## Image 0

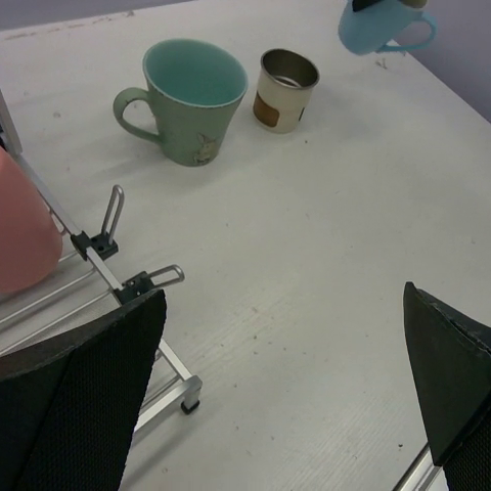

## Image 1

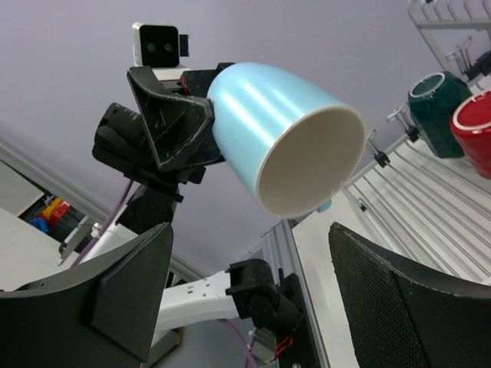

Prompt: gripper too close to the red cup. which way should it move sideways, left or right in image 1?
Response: left

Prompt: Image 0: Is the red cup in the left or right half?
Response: left

